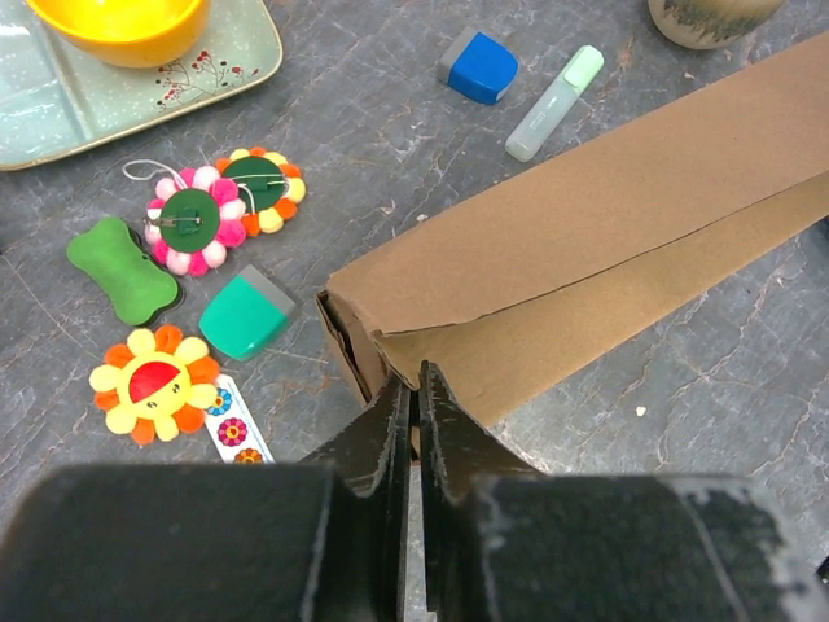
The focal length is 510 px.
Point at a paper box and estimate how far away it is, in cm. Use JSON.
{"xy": [513, 288], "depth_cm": 13.8}
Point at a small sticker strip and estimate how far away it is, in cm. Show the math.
Position in the image: (231, 426)
Edge pixels: (211, 435), (250, 416)
Size in the image = √((250 − 211)² + (435 − 416)²) = 43 px
Real size ≈ 2.5 cm
Distance from the camera = focal length × real size ÷ size in the image = 510 × 2.5 ÷ 43 = 29.7 cm
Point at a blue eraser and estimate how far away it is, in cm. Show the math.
Position in the image: (479, 68)
Edge pixels: (449, 49), (508, 85)
Size in the image = √((508 − 449)² + (85 − 49)²) = 69 px
Real size ≈ 5.2 cm
Distance from the camera = focal length × real size ÷ size in the image = 510 × 5.2 ÷ 69 = 38.4 cm
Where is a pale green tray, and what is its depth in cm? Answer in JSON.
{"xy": [68, 103], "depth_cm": 34.7}
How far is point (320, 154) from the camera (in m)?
0.370
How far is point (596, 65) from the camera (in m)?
0.399
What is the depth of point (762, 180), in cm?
15.6
